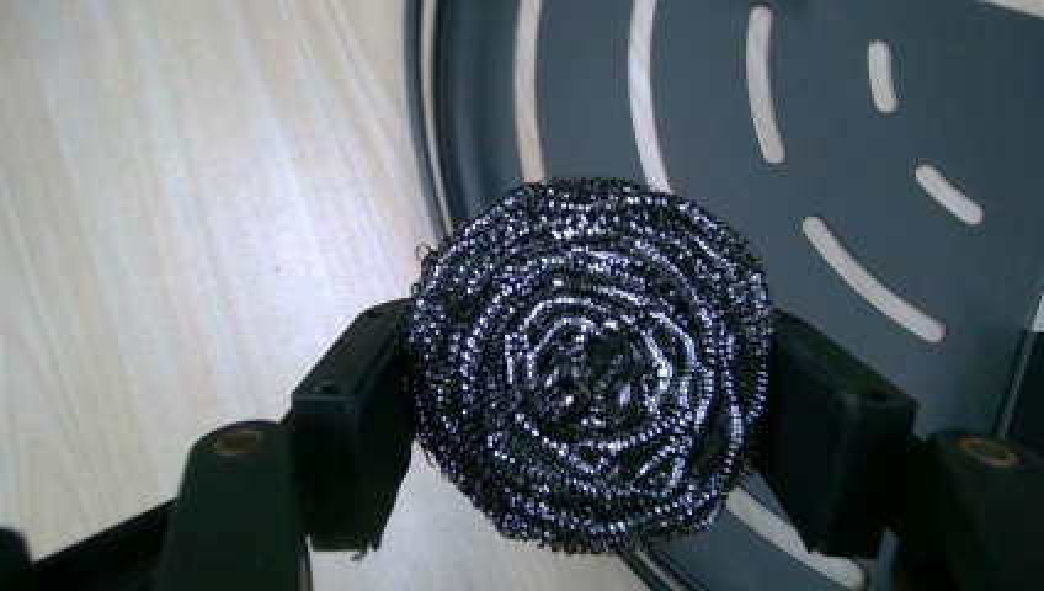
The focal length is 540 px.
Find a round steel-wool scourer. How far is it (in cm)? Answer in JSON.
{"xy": [592, 318], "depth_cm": 6.8}
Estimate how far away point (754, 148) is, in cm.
18.0
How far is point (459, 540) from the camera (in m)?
0.175
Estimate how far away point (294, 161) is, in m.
0.193
